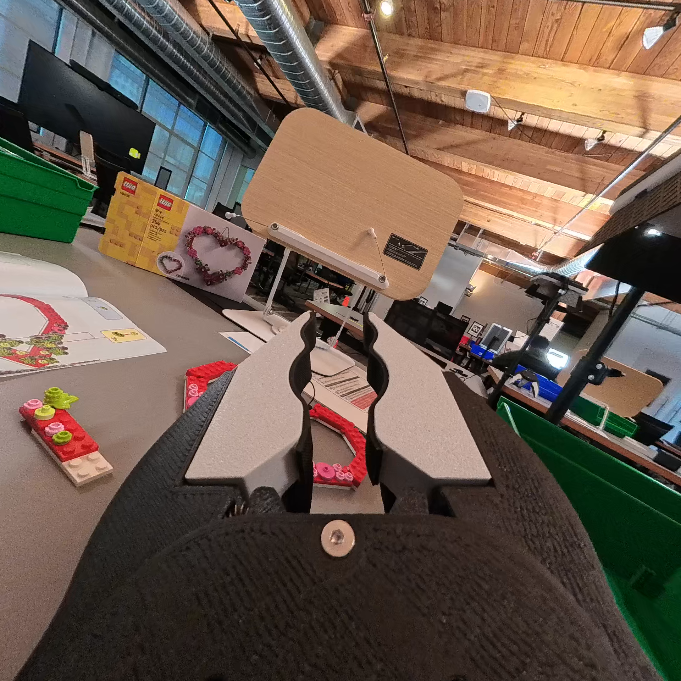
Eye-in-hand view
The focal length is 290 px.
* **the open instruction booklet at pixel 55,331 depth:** 24.2cm
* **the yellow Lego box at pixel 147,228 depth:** 49.2cm
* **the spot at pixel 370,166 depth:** 48.9cm
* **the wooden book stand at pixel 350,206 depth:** 48.4cm
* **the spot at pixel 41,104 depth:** 406.3cm
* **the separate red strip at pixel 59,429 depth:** 15.6cm
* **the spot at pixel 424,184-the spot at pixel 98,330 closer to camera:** the spot at pixel 98,330
